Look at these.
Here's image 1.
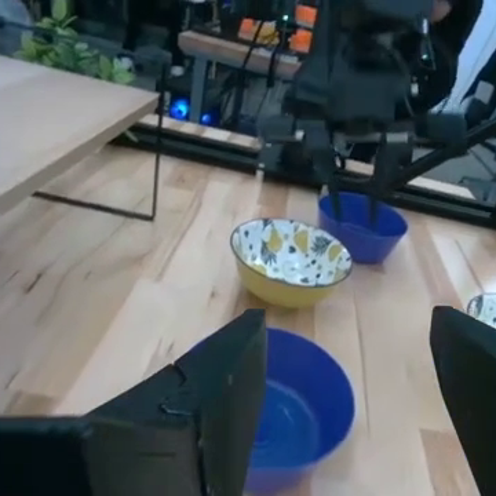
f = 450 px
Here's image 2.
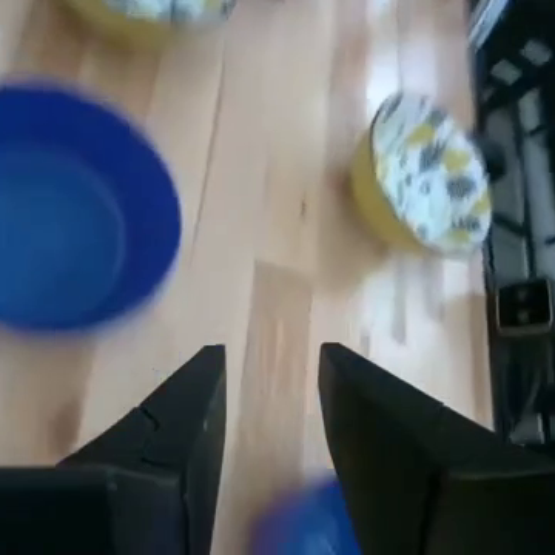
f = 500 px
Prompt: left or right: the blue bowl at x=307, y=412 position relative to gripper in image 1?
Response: left

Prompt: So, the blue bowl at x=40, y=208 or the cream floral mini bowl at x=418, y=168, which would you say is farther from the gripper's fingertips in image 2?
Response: cream floral mini bowl

